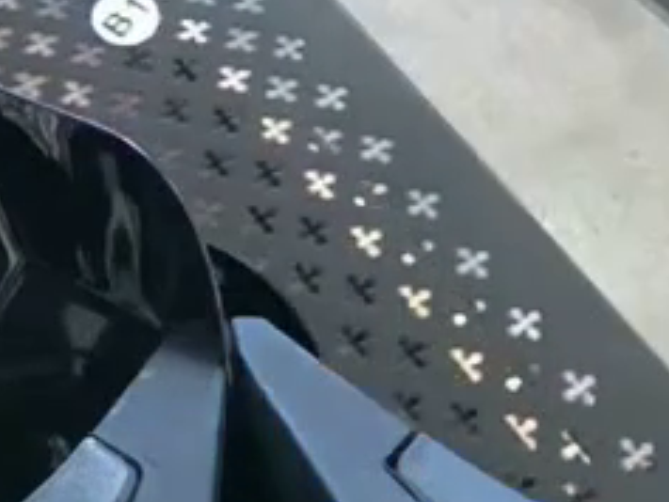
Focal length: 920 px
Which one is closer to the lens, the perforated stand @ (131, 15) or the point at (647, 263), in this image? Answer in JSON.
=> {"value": "perforated stand @ (131, 15)"}
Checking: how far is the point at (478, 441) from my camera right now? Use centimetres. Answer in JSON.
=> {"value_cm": 18.2}
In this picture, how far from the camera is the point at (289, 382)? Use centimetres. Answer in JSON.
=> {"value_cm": 8.8}
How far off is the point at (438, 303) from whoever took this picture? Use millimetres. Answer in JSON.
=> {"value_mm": 191}
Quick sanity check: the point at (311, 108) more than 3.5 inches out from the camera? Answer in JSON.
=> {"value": true}
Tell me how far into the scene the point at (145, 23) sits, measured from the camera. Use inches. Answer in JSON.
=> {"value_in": 8.1}
